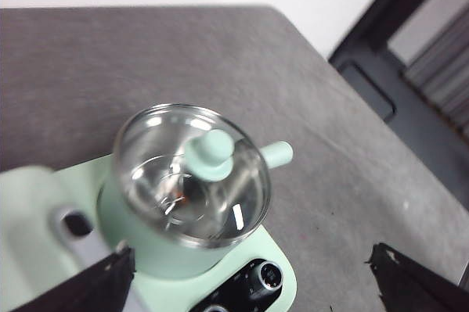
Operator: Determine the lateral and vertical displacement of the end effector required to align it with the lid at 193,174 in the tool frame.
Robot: You'd move 2.2 inches to the left and 1.8 inches down.
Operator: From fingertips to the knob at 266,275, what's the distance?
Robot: About 11.2 inches from the knob at 266,275.
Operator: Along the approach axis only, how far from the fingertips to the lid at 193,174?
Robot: 7.7 inches from the fingertips.
